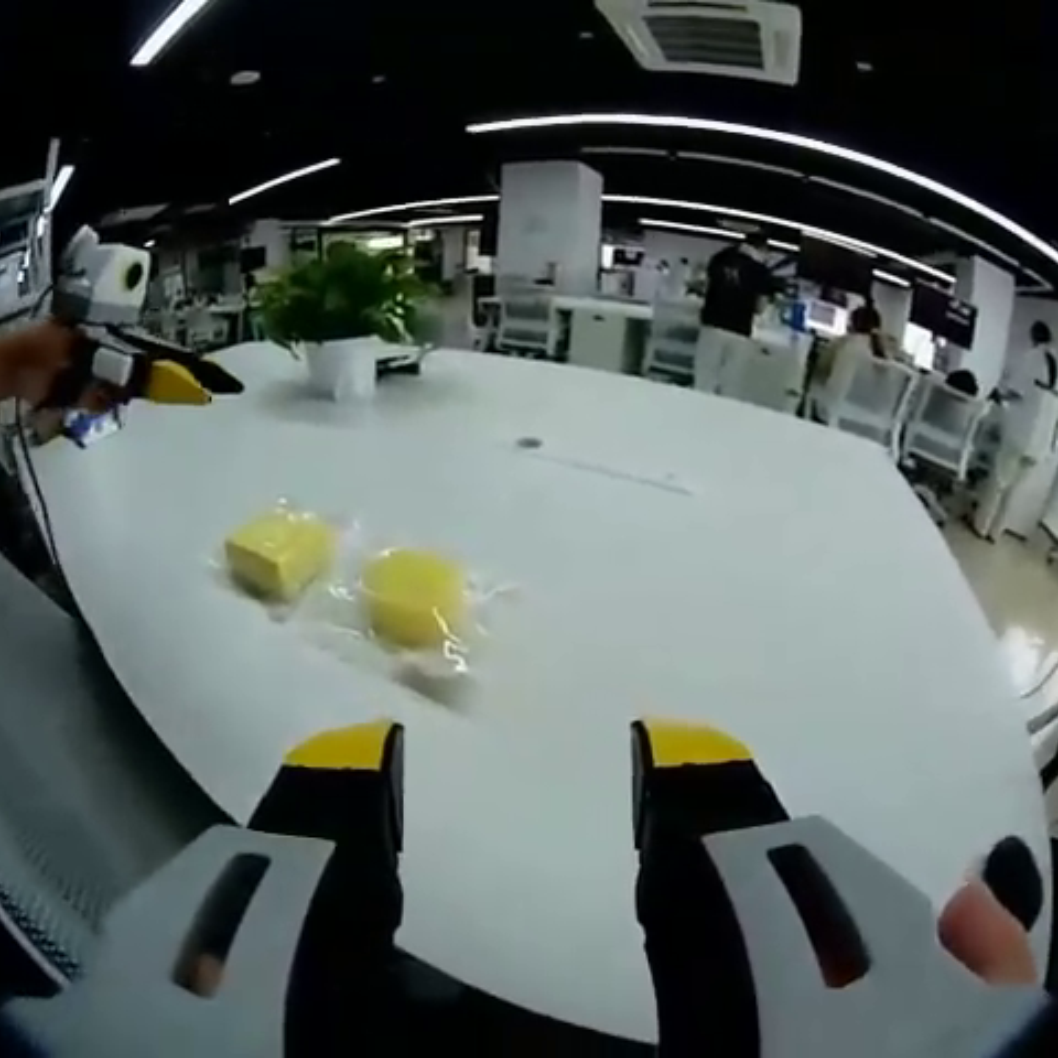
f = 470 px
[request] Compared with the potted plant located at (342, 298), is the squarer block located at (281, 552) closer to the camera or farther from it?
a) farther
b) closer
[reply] b)
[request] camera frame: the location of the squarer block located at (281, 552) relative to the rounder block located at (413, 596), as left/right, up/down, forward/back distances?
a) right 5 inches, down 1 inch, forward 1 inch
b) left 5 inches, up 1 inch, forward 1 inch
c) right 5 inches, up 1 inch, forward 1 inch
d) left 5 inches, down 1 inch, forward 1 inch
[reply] b)
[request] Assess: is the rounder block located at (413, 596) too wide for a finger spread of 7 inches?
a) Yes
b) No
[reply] b)
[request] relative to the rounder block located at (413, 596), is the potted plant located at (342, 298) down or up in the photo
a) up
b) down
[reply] a)
